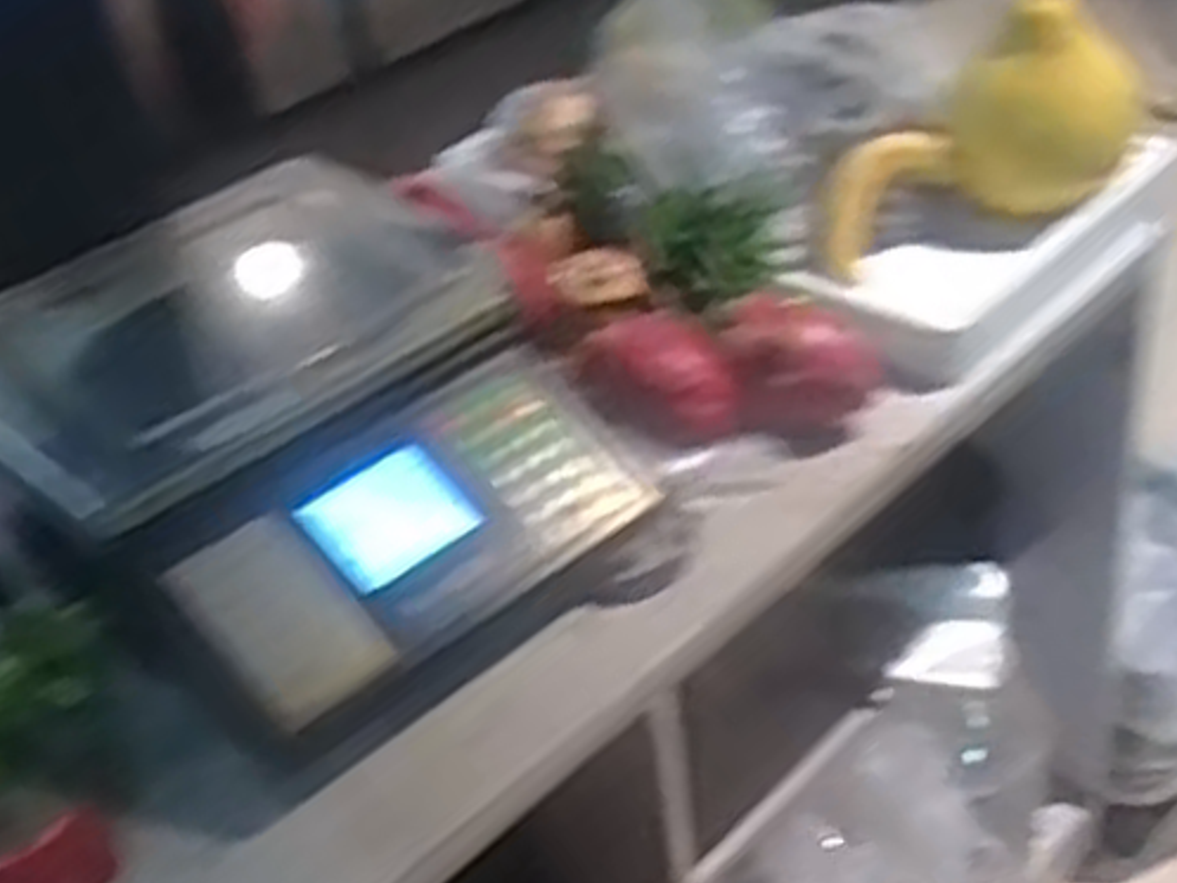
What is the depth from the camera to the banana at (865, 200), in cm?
137.1
